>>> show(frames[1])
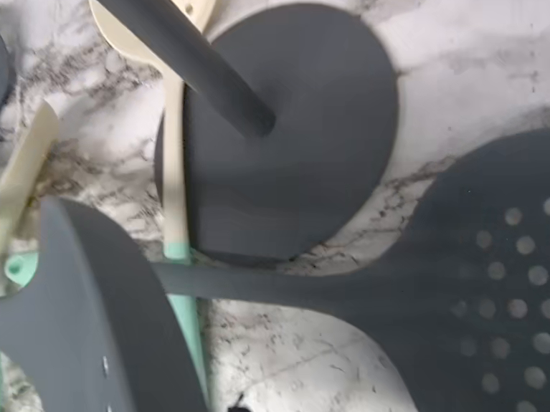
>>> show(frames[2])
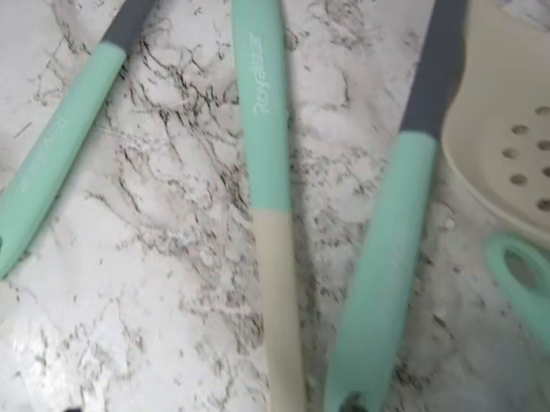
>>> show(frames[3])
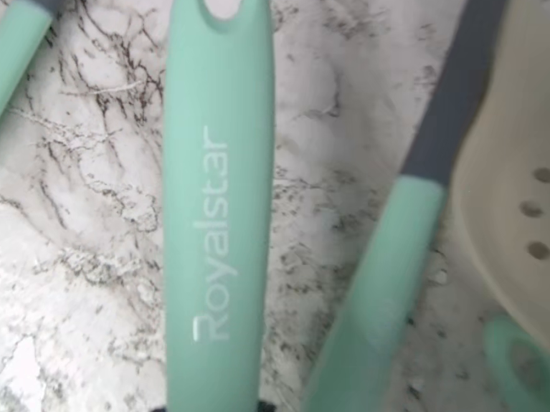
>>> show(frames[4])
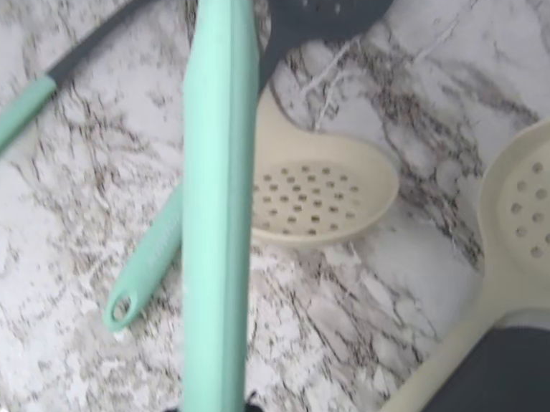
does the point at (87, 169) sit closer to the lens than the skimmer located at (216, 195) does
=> No
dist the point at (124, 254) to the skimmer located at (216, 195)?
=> 0.237 meters
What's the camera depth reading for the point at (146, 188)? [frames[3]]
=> 0.153 meters
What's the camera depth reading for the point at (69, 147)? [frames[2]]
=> 0.193 meters
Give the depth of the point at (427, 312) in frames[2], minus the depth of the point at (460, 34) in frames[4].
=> -0.185 meters
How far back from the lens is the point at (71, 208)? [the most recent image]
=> 0.298 meters
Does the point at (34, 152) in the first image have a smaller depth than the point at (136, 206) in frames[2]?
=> No
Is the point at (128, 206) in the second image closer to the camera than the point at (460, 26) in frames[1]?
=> Yes
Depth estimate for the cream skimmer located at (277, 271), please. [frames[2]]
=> 0.188 meters
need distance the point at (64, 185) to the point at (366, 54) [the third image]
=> 0.107 meters
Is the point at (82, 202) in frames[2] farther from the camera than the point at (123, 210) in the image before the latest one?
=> Yes
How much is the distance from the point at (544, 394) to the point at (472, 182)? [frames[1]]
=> 0.071 meters
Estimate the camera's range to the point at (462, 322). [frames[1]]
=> 0.187 meters
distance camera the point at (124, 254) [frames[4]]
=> 0.291 meters
